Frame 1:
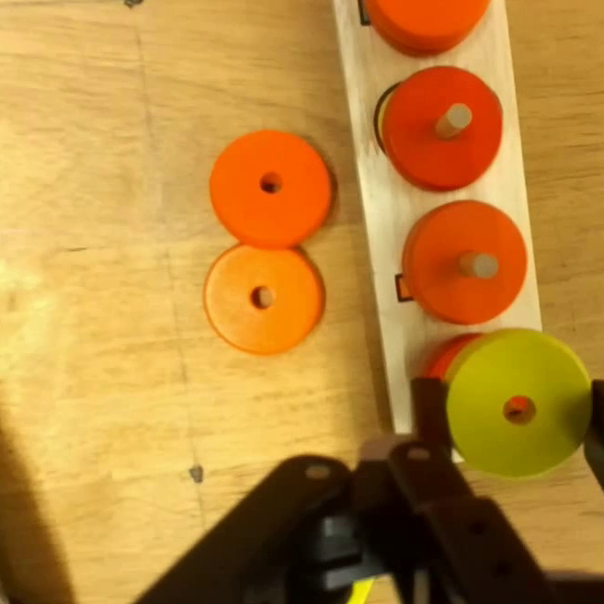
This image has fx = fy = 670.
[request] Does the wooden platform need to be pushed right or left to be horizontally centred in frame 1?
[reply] Right
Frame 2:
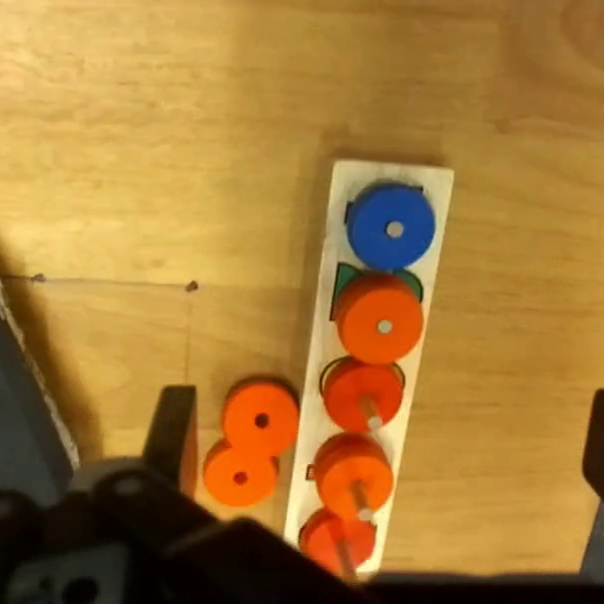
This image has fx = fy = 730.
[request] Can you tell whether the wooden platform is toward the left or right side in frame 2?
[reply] Left
